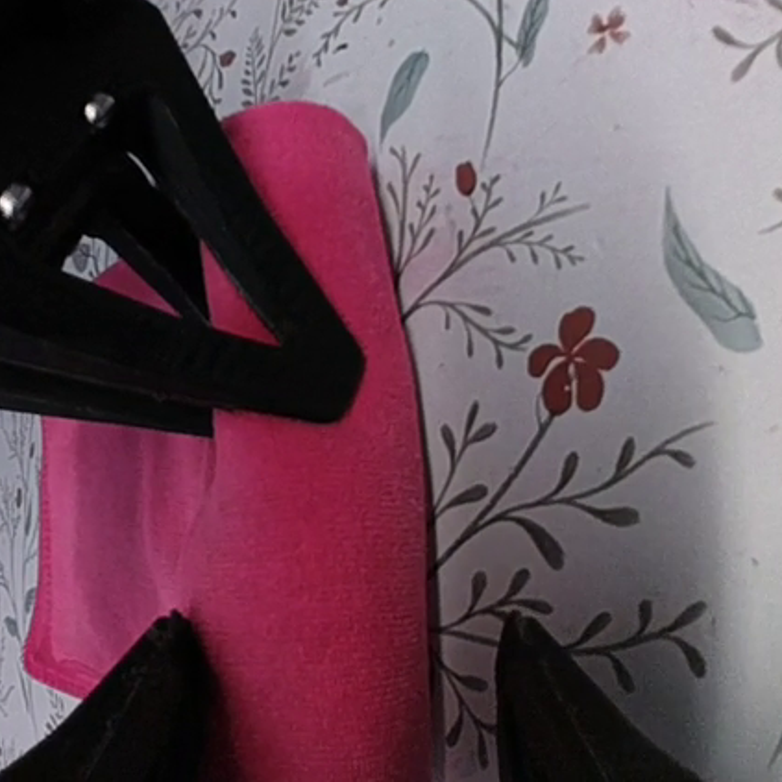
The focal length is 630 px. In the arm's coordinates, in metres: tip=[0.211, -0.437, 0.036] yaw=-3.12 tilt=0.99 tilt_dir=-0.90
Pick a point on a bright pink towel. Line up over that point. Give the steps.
Bright pink towel: at (278, 531)
Spot straight below the gripper: (346, 648)
Error right in the picture ~ -0.009 m
Error up in the picture ~ 0.019 m
Picture right, in the arm's axes = (cos(yaw), sin(yaw)) = (cos(-3.12), sin(-3.12)) = (-1.000, -0.022)
Picture up, in the arm's axes = (-sin(yaw), cos(yaw)) = (0.022, -1.000)
Move = error right * picture right + error up * picture up = -0.009 * (-1.000, -0.022) + 0.019 * (0.022, -1.000) = (0.009, -0.019) m
New position = tip + move = (0.211, -0.437) + (0.009, -0.019) = (0.220, -0.456) m
Length of the move = sqrt(0.009**2 + (-0.019)**2) = 0.021 m
Lined up before the move (within 0.02 m)? 0.021 >= 0.02, so no
